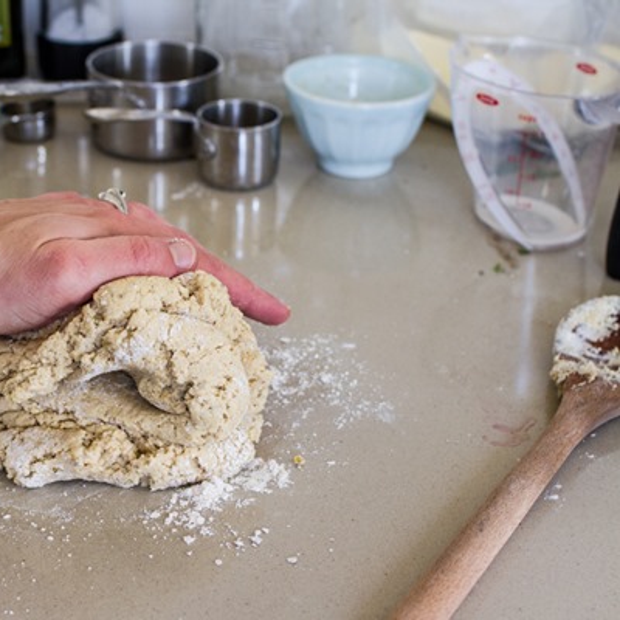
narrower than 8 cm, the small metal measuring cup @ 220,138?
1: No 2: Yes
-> 2
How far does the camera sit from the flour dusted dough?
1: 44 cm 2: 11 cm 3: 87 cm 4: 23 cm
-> 3
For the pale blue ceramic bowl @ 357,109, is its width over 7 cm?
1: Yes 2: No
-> 1
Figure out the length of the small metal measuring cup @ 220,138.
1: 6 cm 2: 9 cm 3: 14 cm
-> 3
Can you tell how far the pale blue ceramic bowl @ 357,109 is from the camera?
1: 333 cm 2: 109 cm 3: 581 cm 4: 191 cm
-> 2
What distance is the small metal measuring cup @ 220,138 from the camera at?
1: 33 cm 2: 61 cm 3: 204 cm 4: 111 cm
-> 4
